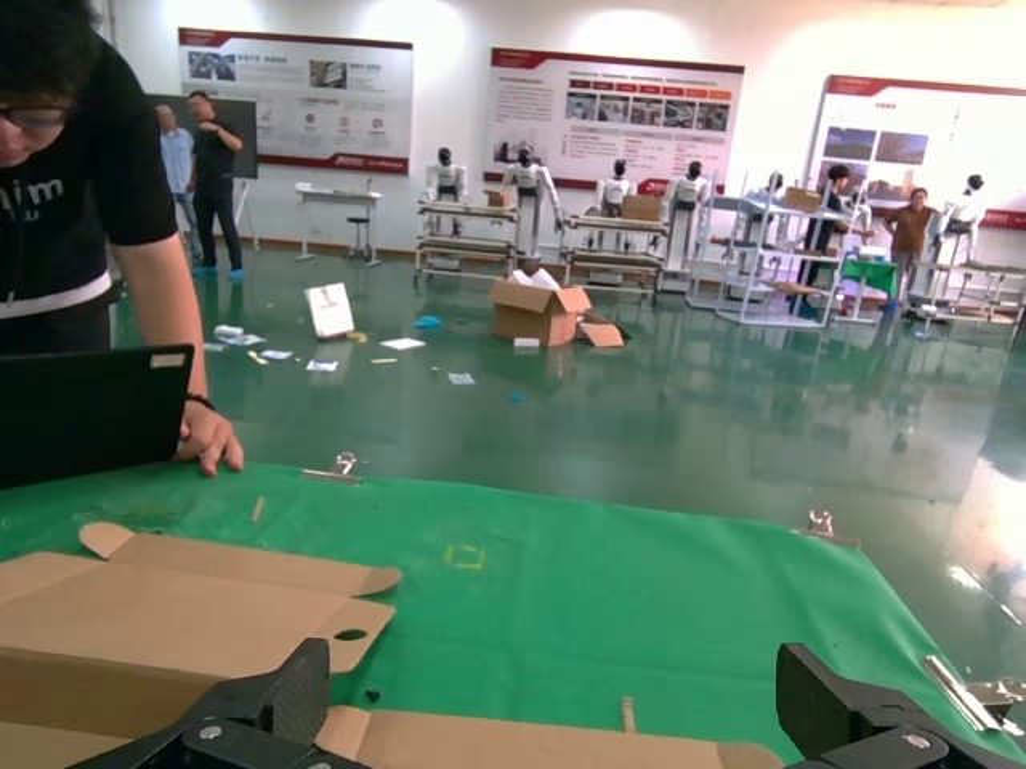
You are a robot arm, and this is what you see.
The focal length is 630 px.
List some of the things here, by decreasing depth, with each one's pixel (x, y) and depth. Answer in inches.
1. black stool: [363, 250], 218.9 in
2. white humanoid robot: [446, 180], 208.9 in
3. white humanoid robot: [533, 181], 206.3 in
4. white wall poster: [321, 101], 204.5 in
5. white humanoid robot: [611, 193], 203.8 in
6. white wall poster: [581, 114], 200.0 in
7. white humanoid robot: [685, 194], 199.0 in
8. white humanoid robot: [959, 221], 180.1 in
9. open brown cardboard box: [549, 316], 161.1 in
10. silver metal clip: [343, 467], 32.0 in
11. black laptop: [63, 415], 25.9 in
12. open brown cardboard box: [124, 644], 16.5 in
13. flattened brown cardboard box: [58, 710], 15.8 in

